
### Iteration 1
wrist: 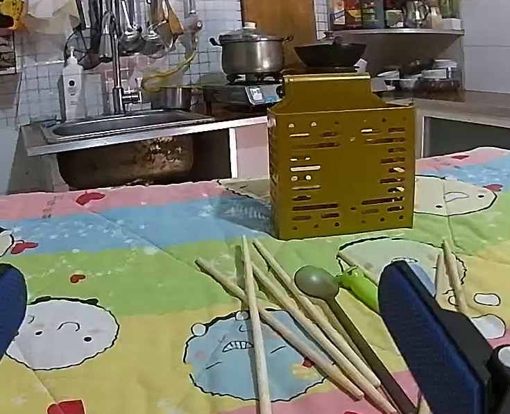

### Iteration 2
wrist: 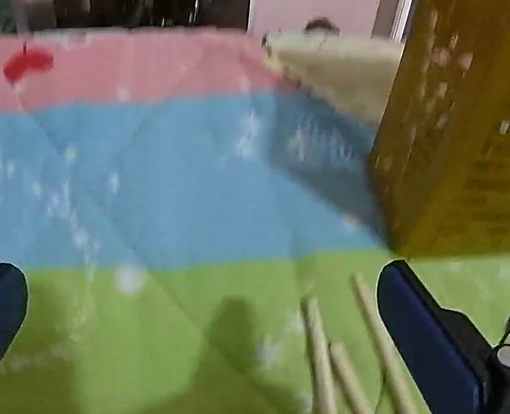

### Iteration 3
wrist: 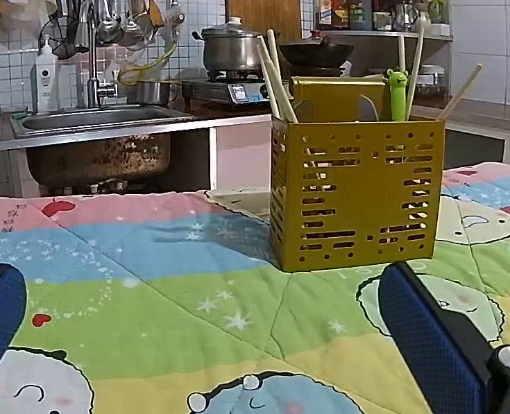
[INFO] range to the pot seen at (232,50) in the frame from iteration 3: 5 feet
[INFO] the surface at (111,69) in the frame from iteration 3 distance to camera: 5 feet
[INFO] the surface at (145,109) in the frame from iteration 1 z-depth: 5 feet
